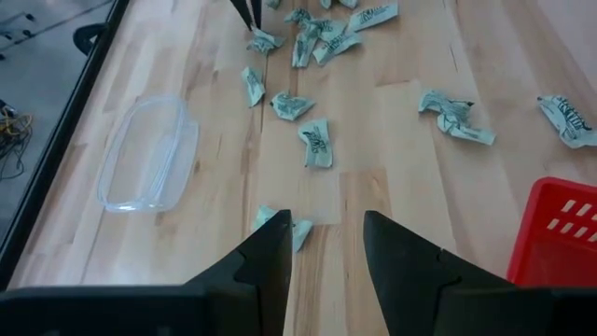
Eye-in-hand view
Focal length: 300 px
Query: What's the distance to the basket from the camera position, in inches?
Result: 8.2
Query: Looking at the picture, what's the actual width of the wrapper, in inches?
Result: 1.0
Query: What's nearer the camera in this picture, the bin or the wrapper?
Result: wrapper
